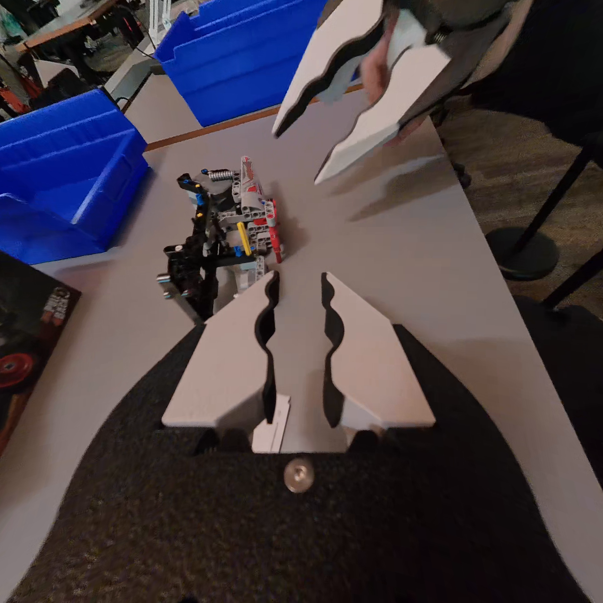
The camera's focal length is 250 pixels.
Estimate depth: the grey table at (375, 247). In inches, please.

9.2 in.

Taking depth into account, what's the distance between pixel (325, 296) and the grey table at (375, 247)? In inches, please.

That's roughly 5.1 in.

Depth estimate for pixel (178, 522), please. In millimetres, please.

44 mm, roughly.

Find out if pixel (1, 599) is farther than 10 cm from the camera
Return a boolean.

True

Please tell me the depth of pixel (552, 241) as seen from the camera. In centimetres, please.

Somewhere near 92.5 cm.

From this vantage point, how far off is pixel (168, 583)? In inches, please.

Around 1.5 in.

